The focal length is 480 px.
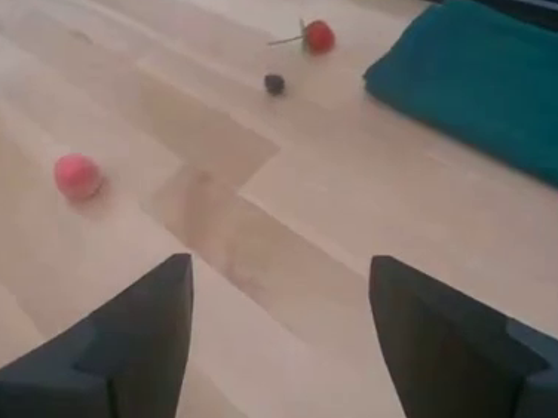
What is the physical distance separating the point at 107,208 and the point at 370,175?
0.17 metres

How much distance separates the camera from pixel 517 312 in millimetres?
239

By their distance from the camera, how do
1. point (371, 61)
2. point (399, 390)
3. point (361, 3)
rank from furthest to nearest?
point (361, 3), point (371, 61), point (399, 390)

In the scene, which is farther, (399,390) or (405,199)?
(405,199)

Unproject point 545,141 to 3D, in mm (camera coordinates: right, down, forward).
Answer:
(155, -39, 289)

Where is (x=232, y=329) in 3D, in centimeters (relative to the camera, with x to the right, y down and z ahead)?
(-2.5, 6.4, 25.4)

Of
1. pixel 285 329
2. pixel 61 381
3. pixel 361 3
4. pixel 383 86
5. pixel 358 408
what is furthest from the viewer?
pixel 361 3

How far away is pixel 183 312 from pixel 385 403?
0.17m

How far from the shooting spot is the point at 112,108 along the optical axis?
38.5 cm

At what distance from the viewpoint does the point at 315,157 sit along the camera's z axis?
1.044 ft

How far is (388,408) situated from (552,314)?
90mm

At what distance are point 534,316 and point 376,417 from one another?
0.09m

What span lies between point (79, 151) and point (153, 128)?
0.06 meters

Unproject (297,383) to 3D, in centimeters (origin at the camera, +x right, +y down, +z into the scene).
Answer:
(0.8, 8.3, 23.3)

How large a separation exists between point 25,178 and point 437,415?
13.71 inches

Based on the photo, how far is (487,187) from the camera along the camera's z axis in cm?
28.5

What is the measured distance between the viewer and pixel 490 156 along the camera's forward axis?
29.7cm

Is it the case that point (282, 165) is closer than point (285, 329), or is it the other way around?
point (285, 329)

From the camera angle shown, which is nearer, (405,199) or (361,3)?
(405,199)

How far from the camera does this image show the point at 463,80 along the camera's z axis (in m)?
0.32

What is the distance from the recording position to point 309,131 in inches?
13.14

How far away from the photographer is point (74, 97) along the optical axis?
0.40 meters

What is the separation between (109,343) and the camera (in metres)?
0.06
